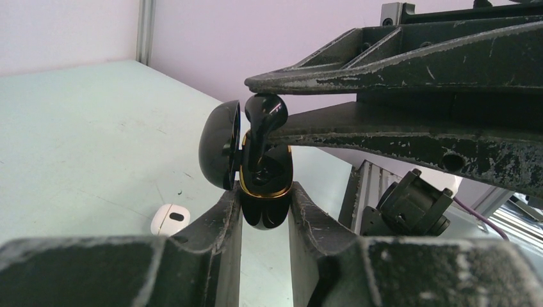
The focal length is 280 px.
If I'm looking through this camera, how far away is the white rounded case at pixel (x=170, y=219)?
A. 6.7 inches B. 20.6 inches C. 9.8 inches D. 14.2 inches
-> D
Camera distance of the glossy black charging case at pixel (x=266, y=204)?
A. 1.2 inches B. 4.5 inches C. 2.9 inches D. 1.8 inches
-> B
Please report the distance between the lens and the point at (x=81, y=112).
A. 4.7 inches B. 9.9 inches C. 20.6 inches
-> C
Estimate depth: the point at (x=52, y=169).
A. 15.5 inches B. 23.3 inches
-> A
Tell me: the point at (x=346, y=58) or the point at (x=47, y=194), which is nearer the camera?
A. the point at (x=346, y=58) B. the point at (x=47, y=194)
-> A
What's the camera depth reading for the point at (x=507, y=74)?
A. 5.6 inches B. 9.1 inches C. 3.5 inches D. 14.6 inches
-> C
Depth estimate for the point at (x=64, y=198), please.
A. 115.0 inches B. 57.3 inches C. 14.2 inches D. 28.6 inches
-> C
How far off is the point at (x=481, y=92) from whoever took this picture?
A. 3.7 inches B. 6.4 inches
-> A
